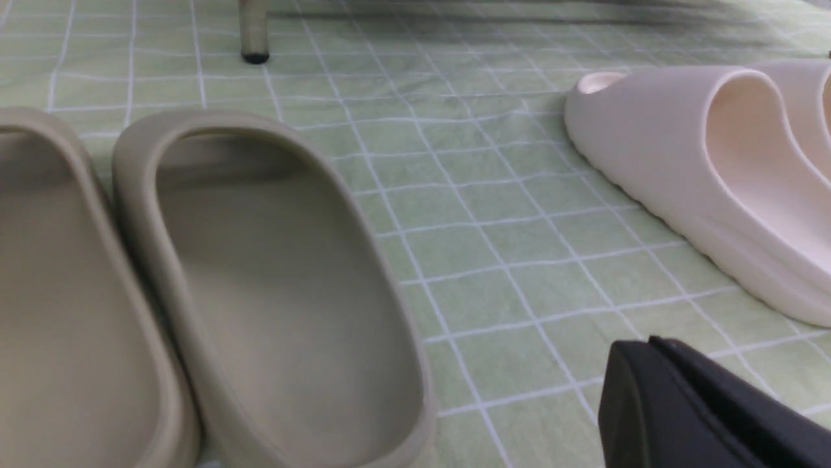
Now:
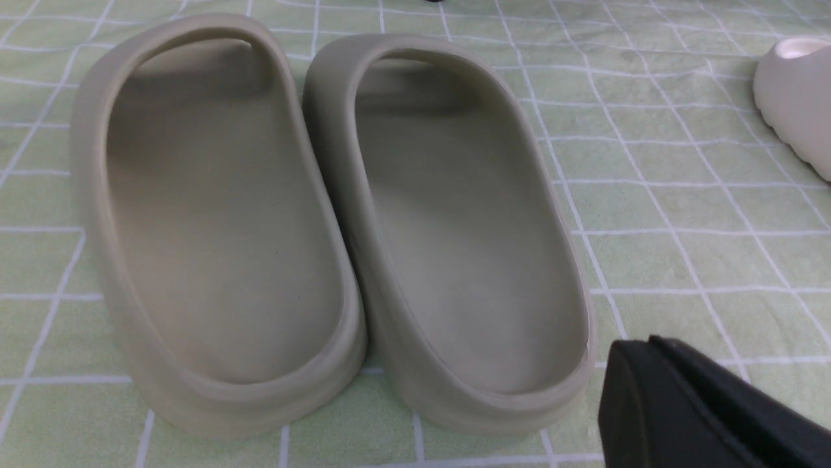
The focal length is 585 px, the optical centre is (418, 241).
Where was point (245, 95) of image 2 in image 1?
[43, 185]
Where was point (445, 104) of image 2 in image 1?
[270, 171]
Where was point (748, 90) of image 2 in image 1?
[560, 123]
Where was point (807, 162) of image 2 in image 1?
[617, 185]
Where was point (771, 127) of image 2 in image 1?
[583, 156]
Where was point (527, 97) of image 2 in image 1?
[359, 152]
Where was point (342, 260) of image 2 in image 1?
[157, 357]
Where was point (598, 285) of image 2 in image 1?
[441, 331]
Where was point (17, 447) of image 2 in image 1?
out of view
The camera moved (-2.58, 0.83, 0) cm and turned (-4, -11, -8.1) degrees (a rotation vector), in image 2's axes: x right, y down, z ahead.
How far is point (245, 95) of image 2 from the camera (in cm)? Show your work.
Same point in image 1: (43, 185)
Lens distortion: small
Corrected for the turn = (43, 185) rotated by (4, 11, 8.1) degrees = (195, 110)
Parallax in x = 195 - 245 = -50 px
Pixels from centre = 195 - 418 = -223 px
Depth = (focal length · move right - pixels from centre · move ahead) / parallax = (585 · (-2.58) - (-223) · 0) / (-50) = (-1509.3 - 0) / (-50) = -1509.3 / (-50) = 30.2 cm
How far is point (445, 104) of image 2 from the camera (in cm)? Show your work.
Same point in image 1: (270, 171)
Lens distortion: small
Corrected for the turn = (270, 171) rotated by (4, 11, 8.1) degrees = (398, 120)
Parallax in x = 398 - 445 = -47 px
Pixels from centre = 398 - 418 = -20 px
Depth = (focal length · move right - pixels from centre · move ahead) / parallax = (585 · (-2.58) - (-20) · 0) / (-47) = (-1509.3 - 0) / (-47) = -1509.3 / (-47) = 32.1 cm
